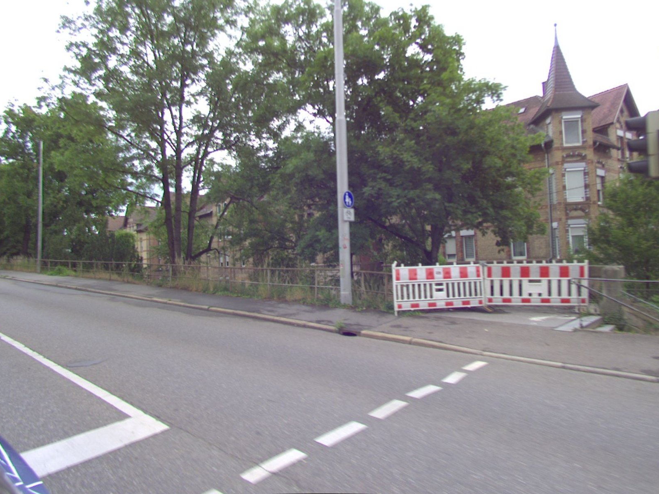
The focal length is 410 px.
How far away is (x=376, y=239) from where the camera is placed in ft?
41.7

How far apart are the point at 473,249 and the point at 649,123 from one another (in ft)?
77.6

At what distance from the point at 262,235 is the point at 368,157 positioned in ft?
23.8

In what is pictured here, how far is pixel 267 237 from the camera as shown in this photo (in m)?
16.9

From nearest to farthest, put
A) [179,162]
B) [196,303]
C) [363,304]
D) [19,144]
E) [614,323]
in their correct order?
[614,323] → [363,304] → [196,303] → [179,162] → [19,144]

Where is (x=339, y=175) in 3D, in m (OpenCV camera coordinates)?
(0.30, -2.07, 12.24)

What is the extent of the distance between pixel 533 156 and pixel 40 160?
3586 centimetres

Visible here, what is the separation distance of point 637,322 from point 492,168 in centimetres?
529

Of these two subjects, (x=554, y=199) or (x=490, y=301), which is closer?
(x=490, y=301)

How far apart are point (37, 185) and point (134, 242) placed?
10831 mm

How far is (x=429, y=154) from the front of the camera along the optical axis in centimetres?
1095

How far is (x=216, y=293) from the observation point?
13859mm

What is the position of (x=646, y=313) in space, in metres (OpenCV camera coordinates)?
(6.11, 1.25, 7.98)

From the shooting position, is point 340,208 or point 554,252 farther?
point 554,252

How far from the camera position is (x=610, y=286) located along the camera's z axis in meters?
8.38

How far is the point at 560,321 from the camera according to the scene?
305 inches

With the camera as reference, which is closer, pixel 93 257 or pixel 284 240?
pixel 284 240

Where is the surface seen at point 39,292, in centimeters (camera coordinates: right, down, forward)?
(-1084, 166, 1530)

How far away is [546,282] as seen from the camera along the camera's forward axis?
428 inches

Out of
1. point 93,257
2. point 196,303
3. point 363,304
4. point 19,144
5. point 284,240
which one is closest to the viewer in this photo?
point 363,304

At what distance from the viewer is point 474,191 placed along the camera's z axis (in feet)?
40.0

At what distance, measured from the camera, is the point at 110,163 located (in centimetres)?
1757

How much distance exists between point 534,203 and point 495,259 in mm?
15637
